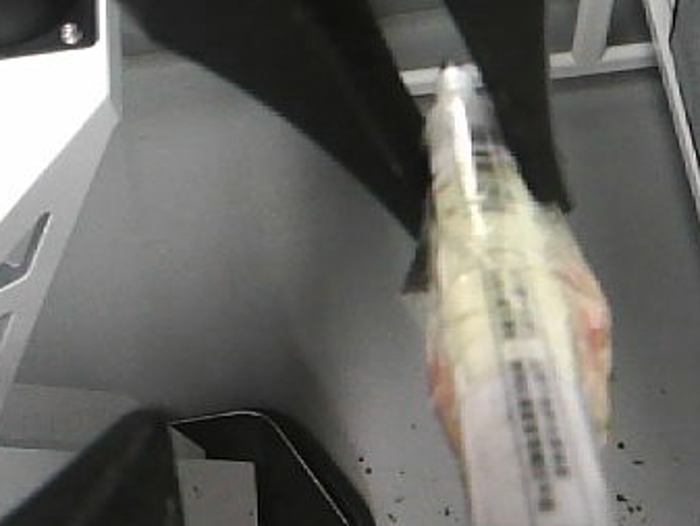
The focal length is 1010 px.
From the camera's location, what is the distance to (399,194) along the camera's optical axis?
155mm

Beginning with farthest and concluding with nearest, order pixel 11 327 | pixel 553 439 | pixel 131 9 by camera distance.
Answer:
pixel 11 327 → pixel 131 9 → pixel 553 439

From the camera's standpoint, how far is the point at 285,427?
104.3 cm

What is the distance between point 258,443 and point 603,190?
0.496m

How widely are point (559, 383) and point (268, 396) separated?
103.7 cm

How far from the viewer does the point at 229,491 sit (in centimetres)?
86.6

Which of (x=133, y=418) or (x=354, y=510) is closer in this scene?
(x=133, y=418)

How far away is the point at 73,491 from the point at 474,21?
0.248 feet

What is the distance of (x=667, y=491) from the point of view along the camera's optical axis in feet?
3.458

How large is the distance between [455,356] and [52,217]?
0.431m

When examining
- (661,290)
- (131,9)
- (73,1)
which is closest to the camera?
(131,9)

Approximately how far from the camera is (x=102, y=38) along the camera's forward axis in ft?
1.589

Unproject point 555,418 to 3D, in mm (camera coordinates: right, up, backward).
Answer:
(21, -16, -105)

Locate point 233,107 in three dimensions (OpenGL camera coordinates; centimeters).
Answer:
(-14.5, 19.5, -128.0)

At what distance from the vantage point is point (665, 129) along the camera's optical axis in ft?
3.917

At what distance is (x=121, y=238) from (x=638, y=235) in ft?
1.982

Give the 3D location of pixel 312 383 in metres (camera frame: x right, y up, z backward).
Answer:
(-0.040, -0.131, -1.133)

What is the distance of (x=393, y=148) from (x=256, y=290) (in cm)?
103.9

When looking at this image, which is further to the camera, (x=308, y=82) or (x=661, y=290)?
(x=661, y=290)

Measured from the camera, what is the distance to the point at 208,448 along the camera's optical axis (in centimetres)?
100.0

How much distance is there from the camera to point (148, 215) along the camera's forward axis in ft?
4.050

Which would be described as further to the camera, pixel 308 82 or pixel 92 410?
pixel 92 410

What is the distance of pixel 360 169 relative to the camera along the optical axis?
151 millimetres
